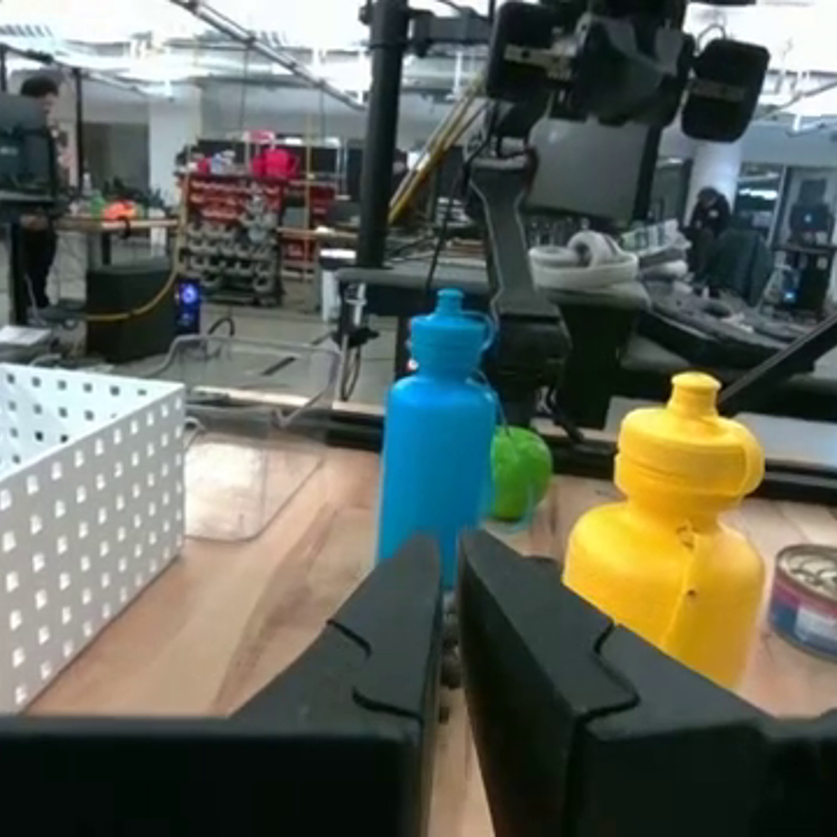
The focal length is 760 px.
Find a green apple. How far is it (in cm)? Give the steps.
Position in the image: (521, 452)
Edges: (521, 428), (521, 517)
Apparent size = 517 - 428 = 89 px
Real size ≈ 7.3 cm
Depth = focal length * real size / apparent size = 760 * 7.3 / 89 = 62.3 cm
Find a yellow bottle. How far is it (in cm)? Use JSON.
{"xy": [666, 570], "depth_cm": 26.2}
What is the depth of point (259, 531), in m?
0.58
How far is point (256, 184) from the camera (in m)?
5.03
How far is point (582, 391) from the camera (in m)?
1.08
